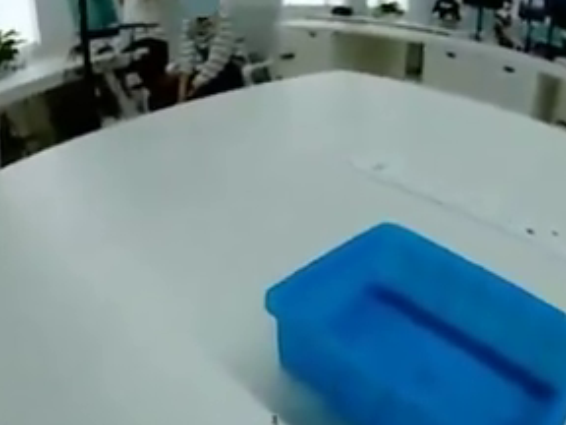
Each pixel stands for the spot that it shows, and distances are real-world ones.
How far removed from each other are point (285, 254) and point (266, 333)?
3.61 inches

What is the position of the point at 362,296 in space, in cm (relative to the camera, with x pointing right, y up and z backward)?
(5.8, -6.0, -29.5)

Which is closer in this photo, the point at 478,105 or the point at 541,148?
the point at 541,148

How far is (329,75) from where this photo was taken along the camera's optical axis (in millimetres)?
1035

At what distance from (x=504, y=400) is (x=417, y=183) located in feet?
0.988

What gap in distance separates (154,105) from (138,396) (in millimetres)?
2262

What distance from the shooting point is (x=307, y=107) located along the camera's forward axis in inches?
29.96

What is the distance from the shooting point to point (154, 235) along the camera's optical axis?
0.381 m

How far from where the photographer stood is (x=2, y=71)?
2370mm

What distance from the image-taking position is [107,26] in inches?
62.22

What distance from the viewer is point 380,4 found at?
5085mm

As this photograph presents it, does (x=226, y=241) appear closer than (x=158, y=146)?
Yes

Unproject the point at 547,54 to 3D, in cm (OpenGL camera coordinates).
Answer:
(299.7, 191.5, -383.3)

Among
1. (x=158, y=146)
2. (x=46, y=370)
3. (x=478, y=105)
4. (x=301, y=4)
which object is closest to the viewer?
(x=46, y=370)

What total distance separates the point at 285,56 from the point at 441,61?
1.381 metres

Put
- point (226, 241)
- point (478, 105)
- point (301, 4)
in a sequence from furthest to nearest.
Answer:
1. point (301, 4)
2. point (478, 105)
3. point (226, 241)

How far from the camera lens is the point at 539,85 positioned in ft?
6.745

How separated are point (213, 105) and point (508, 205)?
569 mm

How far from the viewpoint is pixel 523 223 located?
402 millimetres

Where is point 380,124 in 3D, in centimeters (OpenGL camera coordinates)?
(16.0, 14.7, -66.9)

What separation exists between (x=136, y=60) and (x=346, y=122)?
183.4 cm

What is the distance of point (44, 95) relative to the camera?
7.705 feet
